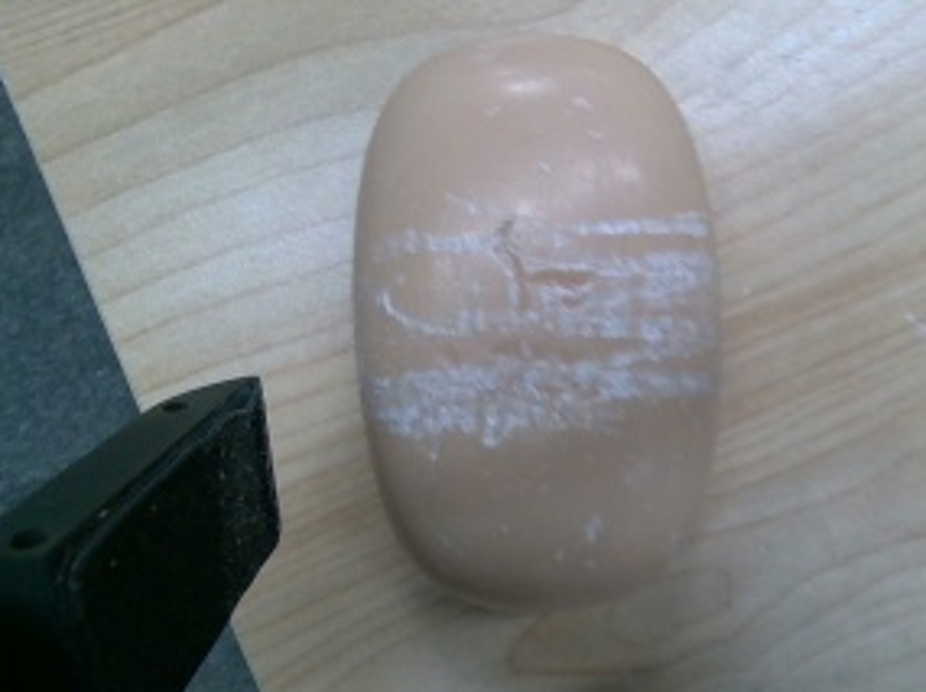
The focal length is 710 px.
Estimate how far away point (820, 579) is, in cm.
13.4
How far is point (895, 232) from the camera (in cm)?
12.8
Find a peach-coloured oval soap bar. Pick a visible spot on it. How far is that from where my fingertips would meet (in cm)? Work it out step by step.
Where the fingertips would meet: pixel (612, 402), depth ≈ 11.2 cm
Peach-coloured oval soap bar: pixel (537, 268), depth ≈ 10.2 cm
Ahead = object depth - fingertip depth = 10.2 - 11.2 = -1.0 cm
Right of the fingertips ≈ -1.2 cm
Down from the fingertips ≈ -2.0 cm
Total distance = √(ahead² + right² + down²) = √((-1.0)² + (-1.2)² + (-2.0)²) = 2.5 cm
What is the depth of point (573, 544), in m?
0.11
